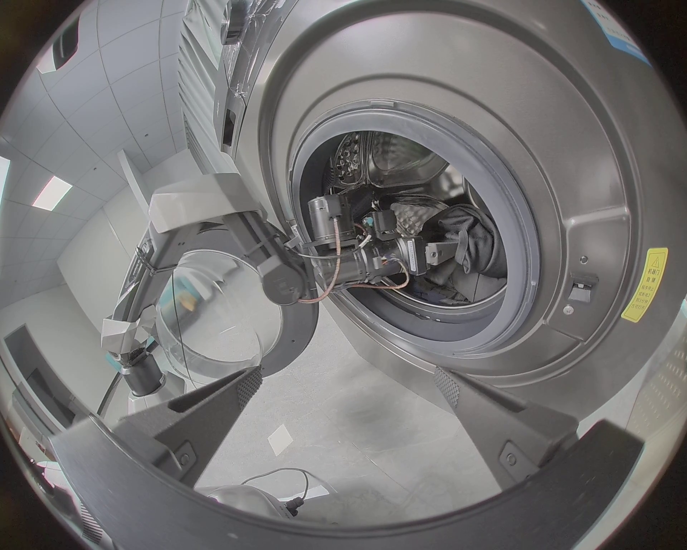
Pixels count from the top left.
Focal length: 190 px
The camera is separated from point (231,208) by 18.7 cm.
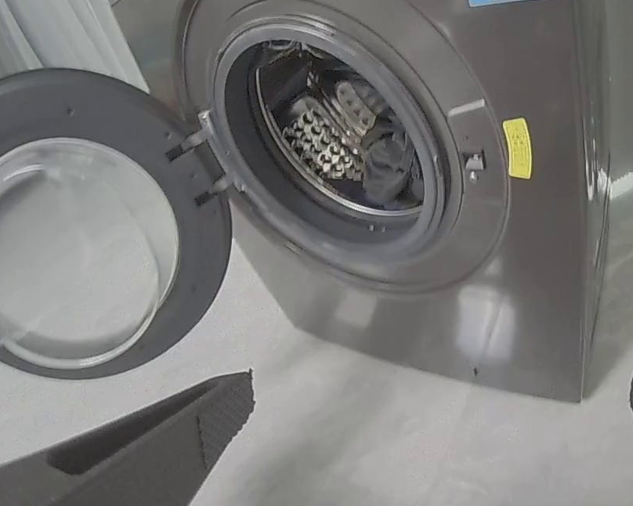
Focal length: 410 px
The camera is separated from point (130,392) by 101.1 cm.
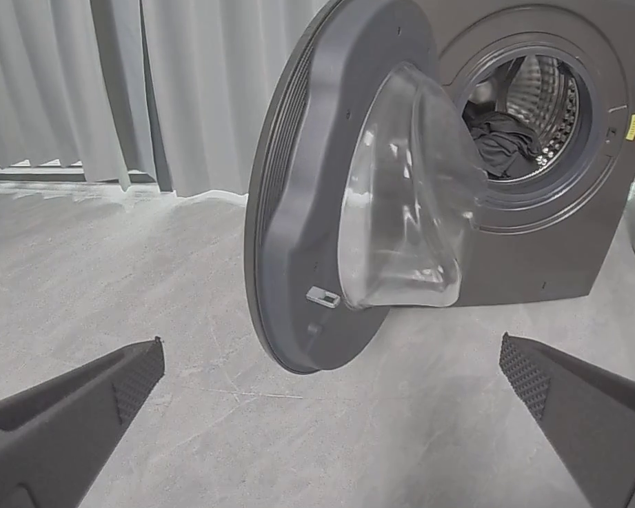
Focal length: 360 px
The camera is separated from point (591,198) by 64.5 cm.
